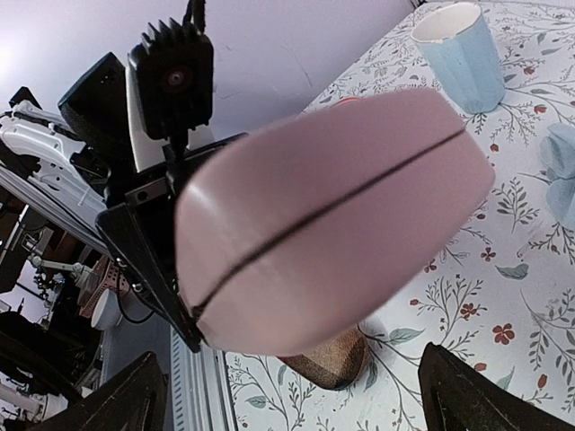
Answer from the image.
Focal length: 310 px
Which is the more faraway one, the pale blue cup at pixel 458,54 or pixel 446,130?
pale blue cup at pixel 458,54

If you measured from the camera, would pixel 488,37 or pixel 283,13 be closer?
pixel 488,37

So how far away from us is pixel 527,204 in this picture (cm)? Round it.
21

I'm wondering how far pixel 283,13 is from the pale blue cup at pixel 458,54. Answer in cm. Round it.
47

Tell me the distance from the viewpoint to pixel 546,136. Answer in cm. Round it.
21

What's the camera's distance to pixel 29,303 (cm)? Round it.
244

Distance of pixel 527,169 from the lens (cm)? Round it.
22

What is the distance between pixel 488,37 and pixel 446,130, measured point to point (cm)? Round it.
28

